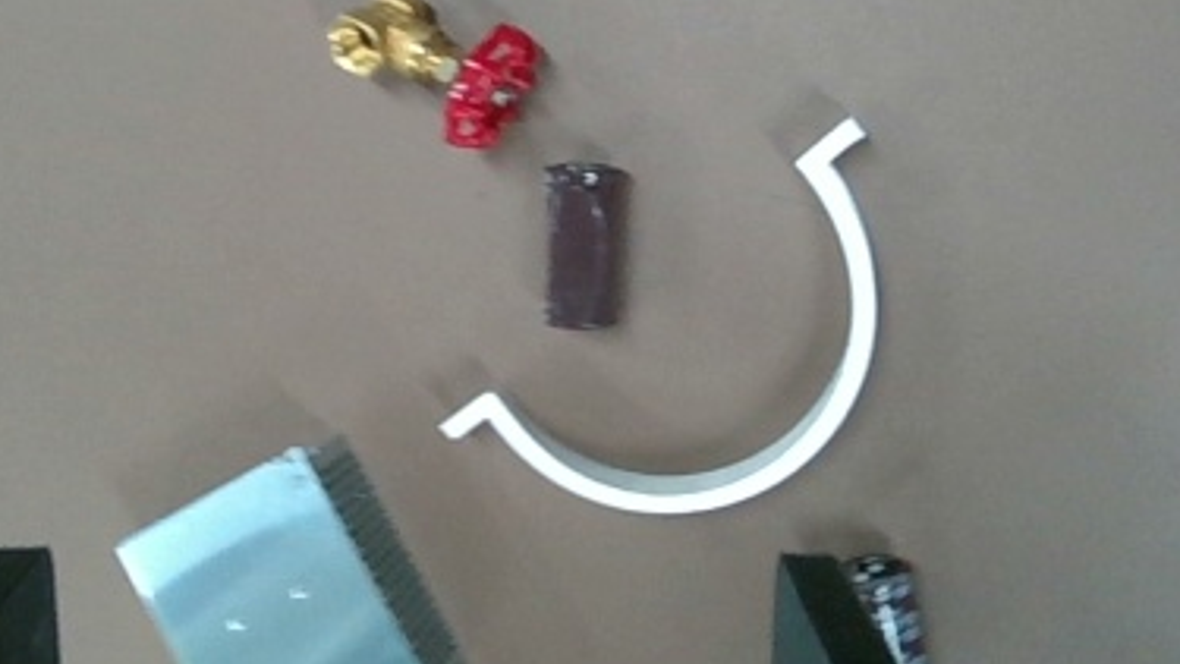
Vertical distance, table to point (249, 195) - 0.0 cm.
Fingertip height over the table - 32.5 cm.
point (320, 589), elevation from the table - 3.8 cm.
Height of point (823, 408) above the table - 1.6 cm.
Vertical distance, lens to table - 47.6 cm.
